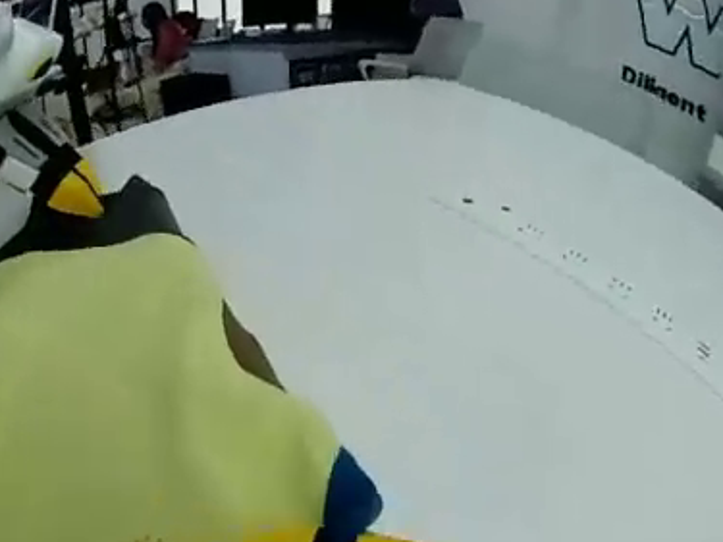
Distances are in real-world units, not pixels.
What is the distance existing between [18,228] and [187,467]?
1.076ft

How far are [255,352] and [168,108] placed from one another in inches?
109.21

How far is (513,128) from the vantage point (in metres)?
0.61

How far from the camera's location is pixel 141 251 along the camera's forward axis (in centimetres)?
24.1

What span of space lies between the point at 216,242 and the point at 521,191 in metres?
0.29

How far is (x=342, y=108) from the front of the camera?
58.1cm

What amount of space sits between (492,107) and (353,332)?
2.285 ft

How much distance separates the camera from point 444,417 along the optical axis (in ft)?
0.55

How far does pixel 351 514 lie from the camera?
113 millimetres

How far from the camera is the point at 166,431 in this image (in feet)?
0.47

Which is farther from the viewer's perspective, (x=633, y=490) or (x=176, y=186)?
(x=176, y=186)

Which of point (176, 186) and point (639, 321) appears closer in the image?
point (639, 321)

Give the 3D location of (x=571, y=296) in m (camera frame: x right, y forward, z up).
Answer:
(0.142, 0.249, -0.012)

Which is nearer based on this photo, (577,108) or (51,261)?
(51,261)

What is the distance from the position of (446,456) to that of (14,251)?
348 mm

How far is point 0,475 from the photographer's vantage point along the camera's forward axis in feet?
0.35

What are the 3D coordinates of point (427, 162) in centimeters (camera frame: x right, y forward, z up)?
(6.9, 41.2, 11.4)

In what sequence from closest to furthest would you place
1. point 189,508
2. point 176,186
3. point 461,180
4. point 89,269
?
1. point 189,508
2. point 89,269
3. point 176,186
4. point 461,180

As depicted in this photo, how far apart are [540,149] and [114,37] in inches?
127.95

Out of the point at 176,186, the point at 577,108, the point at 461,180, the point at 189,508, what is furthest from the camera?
the point at 577,108

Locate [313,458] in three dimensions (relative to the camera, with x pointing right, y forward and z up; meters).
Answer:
(-0.017, 0.136, -0.068)

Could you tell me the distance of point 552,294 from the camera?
248mm

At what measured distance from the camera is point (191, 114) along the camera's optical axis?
566mm
